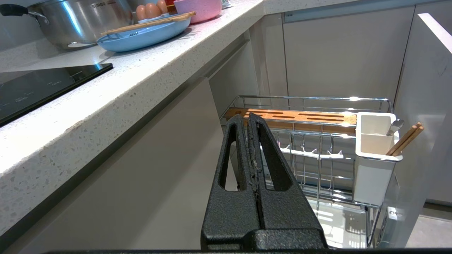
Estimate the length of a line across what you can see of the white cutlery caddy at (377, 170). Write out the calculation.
Real size ≈ 21.7 cm
Edges: (376, 205), (380, 113)
Size in pixels = sqrt((380 - 376)^2 + (205 - 113)^2) = 92 px
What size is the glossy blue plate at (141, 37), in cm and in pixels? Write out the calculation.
Real size ≈ 16.2 cm
Edges: (100, 46), (185, 28)
Size in pixels = sqrt((185 - 100)^2 + (46 - 28)^2) = 87 px
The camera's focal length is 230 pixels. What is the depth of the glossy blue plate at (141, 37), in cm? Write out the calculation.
Depth = focal length * real size / size in pixels = 230 * 16.2 / 87 = 42.8 cm
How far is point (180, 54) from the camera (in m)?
0.34
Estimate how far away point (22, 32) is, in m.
0.63
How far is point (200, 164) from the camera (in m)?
0.46
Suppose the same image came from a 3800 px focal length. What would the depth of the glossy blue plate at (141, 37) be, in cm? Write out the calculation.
Depth = focal length * real size / size in pixels = 3800 * 16.2 / 87 = 707.6 cm
